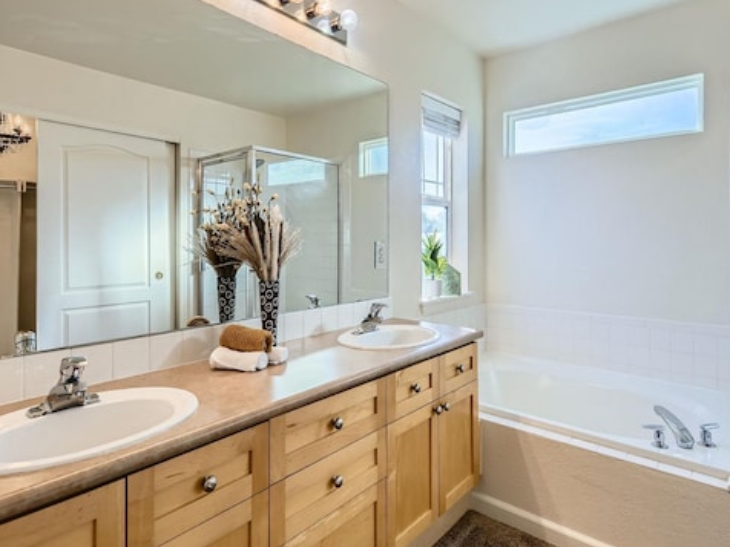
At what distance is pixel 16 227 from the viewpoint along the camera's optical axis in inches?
51.5

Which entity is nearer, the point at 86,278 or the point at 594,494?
the point at 86,278

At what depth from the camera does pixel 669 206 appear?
100 inches

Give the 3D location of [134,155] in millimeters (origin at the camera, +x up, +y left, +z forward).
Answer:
(385, 741, 1541)

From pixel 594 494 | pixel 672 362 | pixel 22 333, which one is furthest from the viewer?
pixel 672 362

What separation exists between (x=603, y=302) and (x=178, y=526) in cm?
258

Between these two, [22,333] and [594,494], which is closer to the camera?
[22,333]

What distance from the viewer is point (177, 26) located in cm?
160

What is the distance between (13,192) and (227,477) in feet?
3.07

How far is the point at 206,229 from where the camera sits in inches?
66.6

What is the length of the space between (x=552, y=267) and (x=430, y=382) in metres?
1.59

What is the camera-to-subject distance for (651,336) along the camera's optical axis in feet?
8.69

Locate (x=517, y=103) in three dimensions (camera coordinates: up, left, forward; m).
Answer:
(1.16, -1.04, 3.08)

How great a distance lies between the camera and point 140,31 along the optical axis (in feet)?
5.00

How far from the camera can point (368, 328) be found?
2127mm

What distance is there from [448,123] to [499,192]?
0.61m

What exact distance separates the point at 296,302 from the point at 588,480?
142 cm

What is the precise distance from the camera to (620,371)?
2757 millimetres

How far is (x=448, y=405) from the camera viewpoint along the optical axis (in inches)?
76.3

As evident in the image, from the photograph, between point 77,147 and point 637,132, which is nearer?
point 77,147

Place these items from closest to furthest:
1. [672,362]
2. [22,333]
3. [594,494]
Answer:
[22,333] → [594,494] → [672,362]

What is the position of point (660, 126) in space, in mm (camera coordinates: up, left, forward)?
(846, -1698, 2560)

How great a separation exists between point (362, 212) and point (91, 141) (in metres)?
1.24
